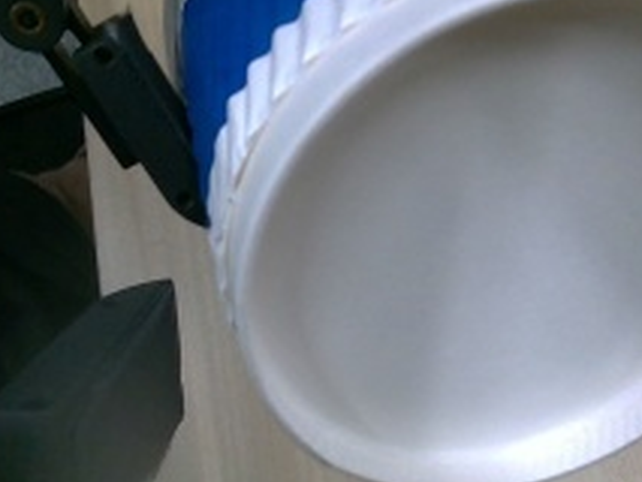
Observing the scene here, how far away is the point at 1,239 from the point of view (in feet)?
0.982

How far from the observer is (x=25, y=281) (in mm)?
286

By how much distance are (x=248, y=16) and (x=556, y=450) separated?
66 mm

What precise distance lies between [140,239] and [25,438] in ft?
0.475

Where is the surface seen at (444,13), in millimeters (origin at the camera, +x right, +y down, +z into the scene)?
(10, -19, 54)

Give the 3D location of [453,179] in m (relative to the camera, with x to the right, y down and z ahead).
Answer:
(0.013, -0.006, 0.065)

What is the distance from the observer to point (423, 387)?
2.92 inches

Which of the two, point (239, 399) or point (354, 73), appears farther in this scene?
point (239, 399)

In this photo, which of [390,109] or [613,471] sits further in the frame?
[613,471]

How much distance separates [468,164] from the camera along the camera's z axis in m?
0.064

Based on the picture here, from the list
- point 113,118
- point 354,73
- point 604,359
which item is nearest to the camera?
point 354,73

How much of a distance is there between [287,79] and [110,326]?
39 mm

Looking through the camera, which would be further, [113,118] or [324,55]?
[113,118]

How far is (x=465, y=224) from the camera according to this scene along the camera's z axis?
0.067 metres

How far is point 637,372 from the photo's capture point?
3.07 inches

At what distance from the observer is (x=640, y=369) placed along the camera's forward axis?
7.8 centimetres

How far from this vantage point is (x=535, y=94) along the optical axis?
61mm

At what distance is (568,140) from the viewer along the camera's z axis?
6.4cm

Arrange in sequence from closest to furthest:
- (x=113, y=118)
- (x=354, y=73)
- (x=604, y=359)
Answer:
(x=354, y=73) < (x=604, y=359) < (x=113, y=118)

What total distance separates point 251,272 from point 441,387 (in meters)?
0.028

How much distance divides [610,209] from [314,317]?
0.110ft

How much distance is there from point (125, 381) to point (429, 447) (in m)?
0.036

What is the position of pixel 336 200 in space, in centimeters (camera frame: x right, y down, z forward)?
(0.2, -0.4, 6.2)
